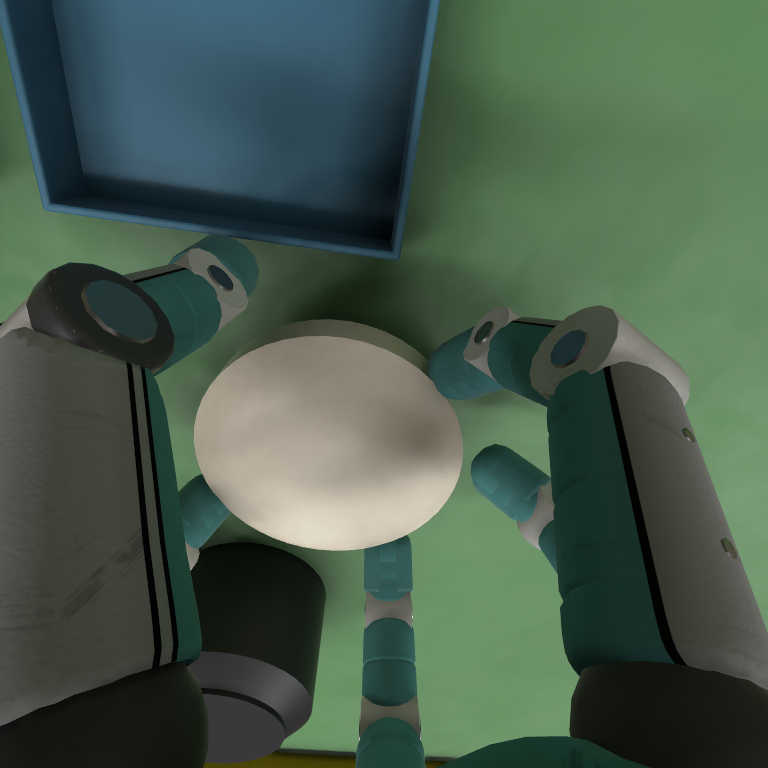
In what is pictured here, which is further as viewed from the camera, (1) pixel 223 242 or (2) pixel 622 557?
(1) pixel 223 242

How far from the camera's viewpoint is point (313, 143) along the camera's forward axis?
0.404ft

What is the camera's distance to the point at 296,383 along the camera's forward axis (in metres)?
0.12

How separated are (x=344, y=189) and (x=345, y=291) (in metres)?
0.03

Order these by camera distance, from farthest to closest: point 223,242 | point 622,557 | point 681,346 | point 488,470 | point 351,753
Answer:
point 351,753
point 681,346
point 488,470
point 223,242
point 622,557

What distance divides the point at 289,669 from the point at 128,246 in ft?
0.57

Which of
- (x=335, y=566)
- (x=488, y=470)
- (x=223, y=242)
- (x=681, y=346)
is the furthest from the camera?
(x=335, y=566)

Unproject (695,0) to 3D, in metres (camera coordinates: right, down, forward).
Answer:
(0.082, -0.101, 0.111)

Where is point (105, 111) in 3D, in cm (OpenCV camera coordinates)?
(-7.9, -7.7, 11.9)

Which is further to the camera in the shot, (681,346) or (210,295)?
(681,346)

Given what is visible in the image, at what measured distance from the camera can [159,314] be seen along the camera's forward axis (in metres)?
0.07

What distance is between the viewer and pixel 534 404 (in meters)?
0.17

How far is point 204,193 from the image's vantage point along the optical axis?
129 millimetres

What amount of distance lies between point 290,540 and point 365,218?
11.1 centimetres

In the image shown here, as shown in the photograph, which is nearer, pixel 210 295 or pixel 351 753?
pixel 210 295

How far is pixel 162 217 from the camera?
0.12 meters

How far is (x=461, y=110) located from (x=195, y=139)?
78 mm

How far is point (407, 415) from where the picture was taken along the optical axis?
0.394ft

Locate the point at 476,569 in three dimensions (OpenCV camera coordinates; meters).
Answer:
(0.049, 0.097, 0.220)

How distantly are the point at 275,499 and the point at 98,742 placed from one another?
0.10 m

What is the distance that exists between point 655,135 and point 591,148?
19mm

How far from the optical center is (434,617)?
240 millimetres

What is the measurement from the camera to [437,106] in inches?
4.78
